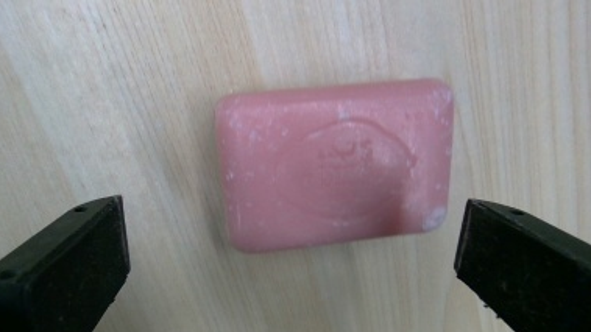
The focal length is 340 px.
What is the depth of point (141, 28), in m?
0.12
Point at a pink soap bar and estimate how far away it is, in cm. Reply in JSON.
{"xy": [336, 151], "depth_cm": 10.4}
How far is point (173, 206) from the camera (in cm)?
13.4
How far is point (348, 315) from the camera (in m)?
0.15
